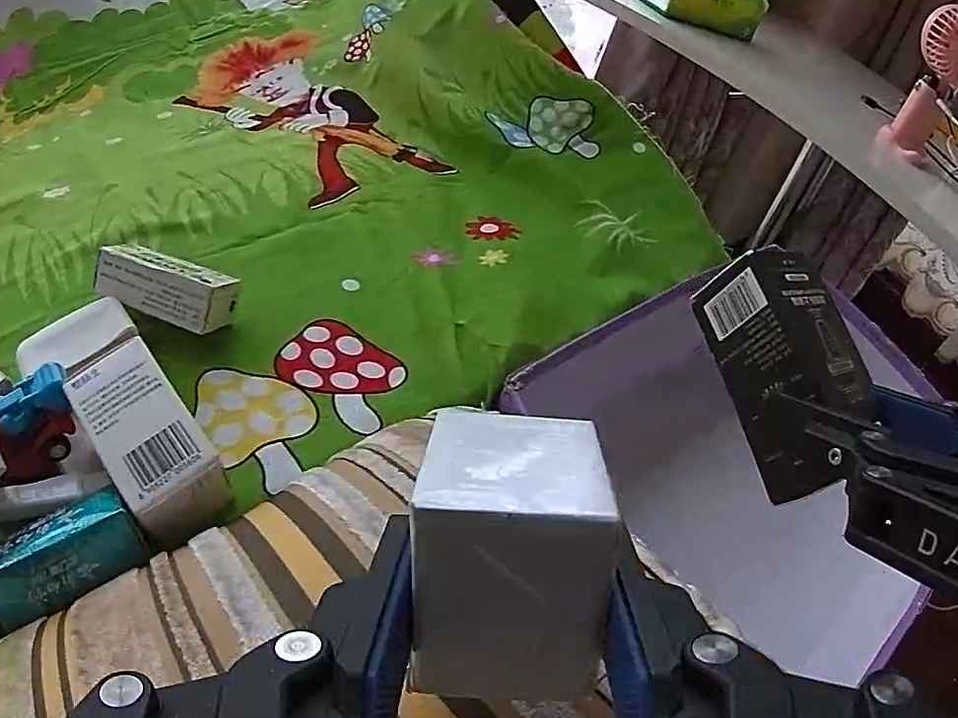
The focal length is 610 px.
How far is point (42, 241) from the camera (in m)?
0.292
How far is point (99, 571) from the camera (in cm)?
17.4
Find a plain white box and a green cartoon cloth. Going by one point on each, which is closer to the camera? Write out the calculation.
Plain white box: at (513, 549), depth ≈ 9.2 cm
Green cartoon cloth: at (315, 204), depth ≈ 36.6 cm
Comparison: 9.2 < 36.6
Answer: plain white box
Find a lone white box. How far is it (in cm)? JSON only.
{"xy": [168, 288], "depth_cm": 25.3}
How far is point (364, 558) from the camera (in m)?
0.160
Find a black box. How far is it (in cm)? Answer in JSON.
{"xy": [784, 371], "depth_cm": 18.1}
